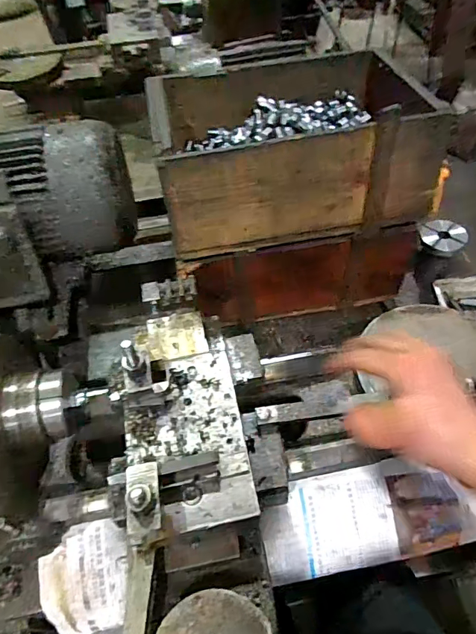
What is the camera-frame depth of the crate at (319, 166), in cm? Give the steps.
Edges: (156, 168), (453, 119)
True span across the line of sight ≈ 41.5 cm
Span in the image = √((453 - 156)² + (168 - 119)²) = 301 px
Focal length ≈ 460 px
Depth = focal length · true span / span in the image = 460 · 41.5 / 301 = 63.4 cm
